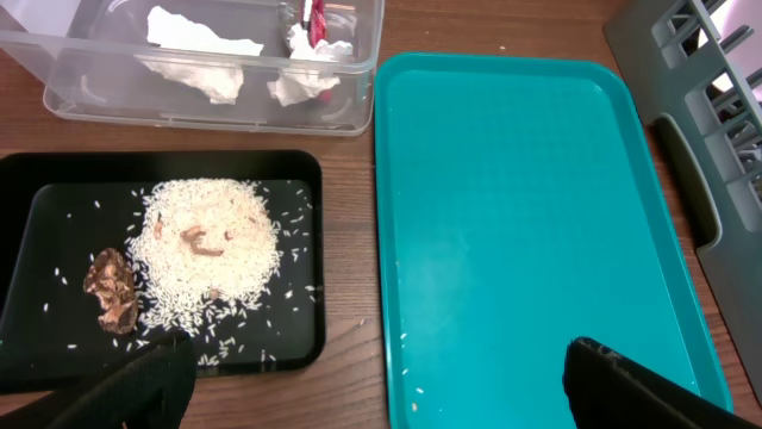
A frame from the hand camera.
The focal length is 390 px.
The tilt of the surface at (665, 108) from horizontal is 85 deg.
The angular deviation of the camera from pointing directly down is 22 deg.
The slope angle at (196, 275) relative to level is 2 deg.
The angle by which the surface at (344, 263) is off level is 0 deg.
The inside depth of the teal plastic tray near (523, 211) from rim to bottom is 0.013 m.
